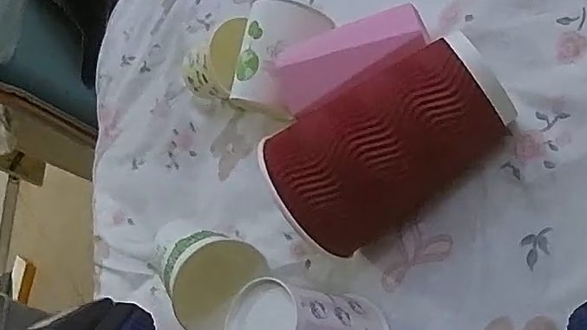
Exceeds 16cm in width: the dark red ribbed cup at x=360, y=164? Return a boolean.
False
Find the distance between the patterned paper cup at x=283, y=327 and the dark red ribbed cup at x=360, y=164.
About 9.1cm.
How far does the dark red ribbed cup at x=360, y=164 extend at its longest?
About 12.8cm.
